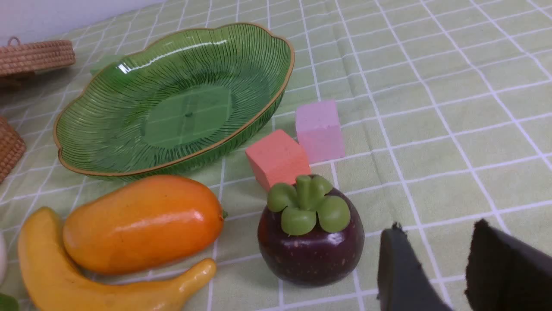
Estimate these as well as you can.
The mangosteen near (311, 237) is it farther from camera than the spot at pixel (445, 16)?
no
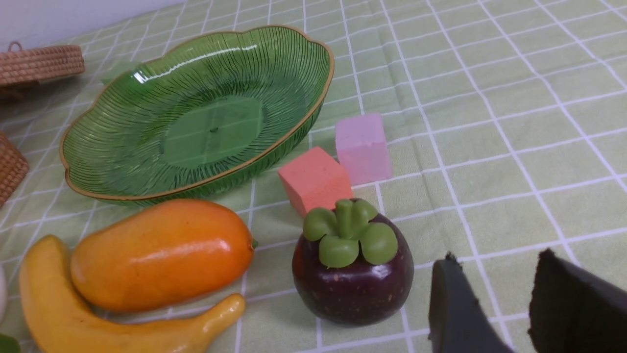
The mangosteen near (352, 280) is it farther from camera than the spot at pixel (555, 128)?
no
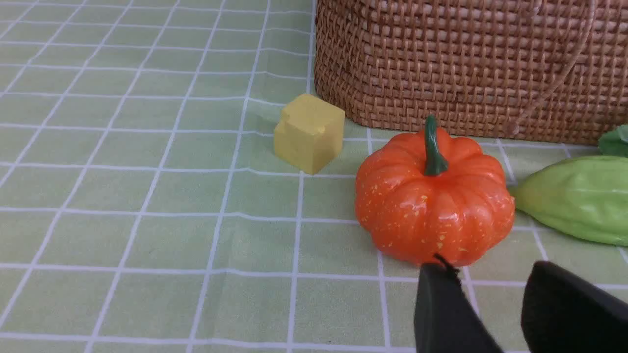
The pumpkin near (434, 201) is it farther from camera than the spot at pixel (280, 78)?
no
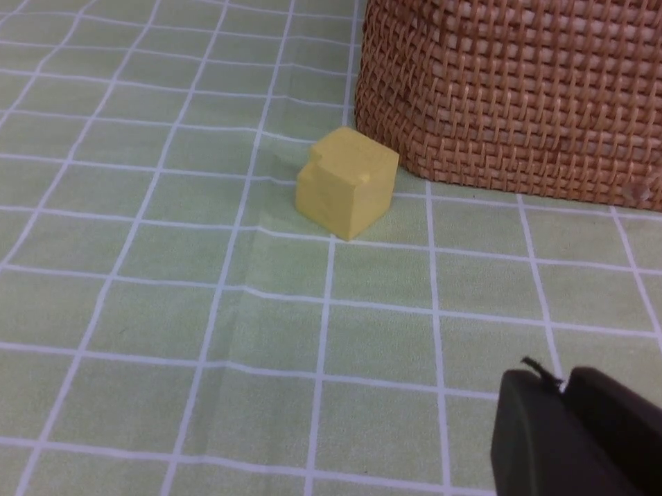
The spot at pixel (364, 343) is it farther from camera than the spot at pixel (245, 85)?
no
